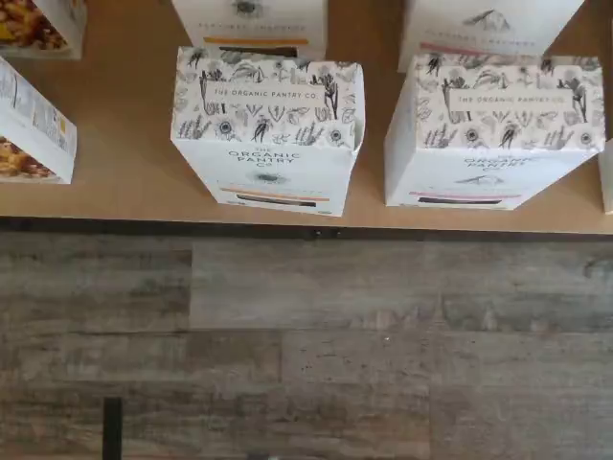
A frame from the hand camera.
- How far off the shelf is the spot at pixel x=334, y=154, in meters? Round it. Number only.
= 0.17
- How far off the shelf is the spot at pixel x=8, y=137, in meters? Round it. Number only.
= 0.12
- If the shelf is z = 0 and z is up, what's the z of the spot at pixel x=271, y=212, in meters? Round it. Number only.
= 0.00
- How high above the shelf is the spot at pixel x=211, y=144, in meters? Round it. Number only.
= 0.17
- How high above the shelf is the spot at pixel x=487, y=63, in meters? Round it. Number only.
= 0.19
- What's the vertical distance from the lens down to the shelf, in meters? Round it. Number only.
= 0.53
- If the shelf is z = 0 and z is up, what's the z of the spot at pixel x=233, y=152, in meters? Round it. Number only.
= 0.17
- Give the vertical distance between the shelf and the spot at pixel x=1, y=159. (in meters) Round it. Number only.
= 0.08
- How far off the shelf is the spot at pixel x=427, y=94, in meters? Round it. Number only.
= 0.18
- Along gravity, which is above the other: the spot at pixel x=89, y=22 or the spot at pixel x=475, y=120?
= spot at pixel x=475, y=120
